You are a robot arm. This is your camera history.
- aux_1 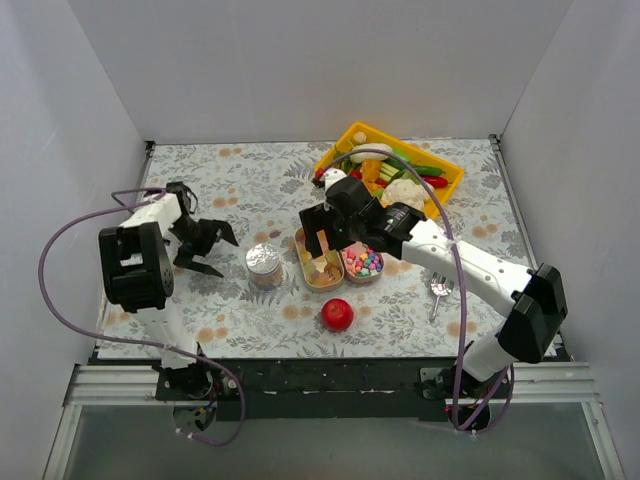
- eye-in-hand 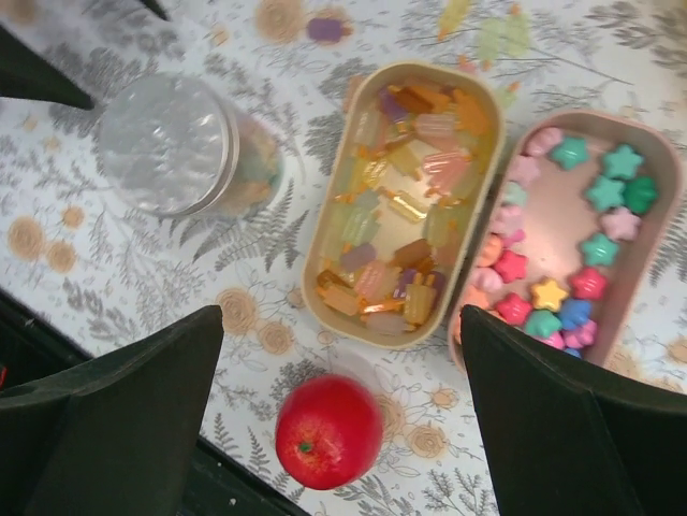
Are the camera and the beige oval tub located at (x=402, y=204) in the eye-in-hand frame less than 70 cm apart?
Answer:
Yes
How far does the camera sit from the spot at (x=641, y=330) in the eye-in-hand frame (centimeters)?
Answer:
30.0
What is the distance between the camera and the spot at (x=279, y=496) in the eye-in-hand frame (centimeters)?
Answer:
36.4
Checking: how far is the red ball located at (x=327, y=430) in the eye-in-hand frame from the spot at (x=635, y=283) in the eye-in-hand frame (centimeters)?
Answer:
21.7
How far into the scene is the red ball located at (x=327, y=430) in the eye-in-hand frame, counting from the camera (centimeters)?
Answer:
27.6
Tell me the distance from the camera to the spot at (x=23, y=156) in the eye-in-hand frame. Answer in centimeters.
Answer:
38.2
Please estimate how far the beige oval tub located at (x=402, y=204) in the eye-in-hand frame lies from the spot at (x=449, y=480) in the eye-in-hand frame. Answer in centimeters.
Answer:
22.1
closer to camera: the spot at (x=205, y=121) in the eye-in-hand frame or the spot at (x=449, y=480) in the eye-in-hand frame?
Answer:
spot at (x=205, y=121) in the eye-in-hand frame
